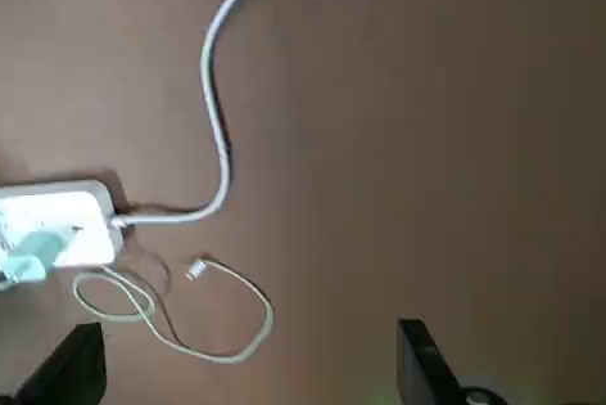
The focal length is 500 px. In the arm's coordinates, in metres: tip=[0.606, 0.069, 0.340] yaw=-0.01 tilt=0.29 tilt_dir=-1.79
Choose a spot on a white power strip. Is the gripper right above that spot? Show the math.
White power strip: at (3, 214)
Going straight down, the gripper lands at: (296, 69)
Offset right in the image ≈ -0.301 m
Offset up in the image ≈ -0.144 m
Image right, in the arm's axes = (cos(yaw), sin(yaw)) = (cos(-0.01), sin(-0.01)) = (1.000, -0.010)
Image up, in the arm's axes = (-sin(yaw), cos(yaw)) = (0.010, 1.000)
Move = offset right * image right + offset up * image up = -0.301 * (1.000, -0.010) + (-0.144) * (0.010, 1.000) = (-0.302, -0.141) m
New position = tip + move = (0.606, 0.069) + (-0.302, -0.141) = (0.304, -0.072) m
Distance to move = sqrt((-0.302)^2 + (-0.141)^2) = 0.333 m
Lined up (within 0.02 m)? 0.333 >= 0.02, so no
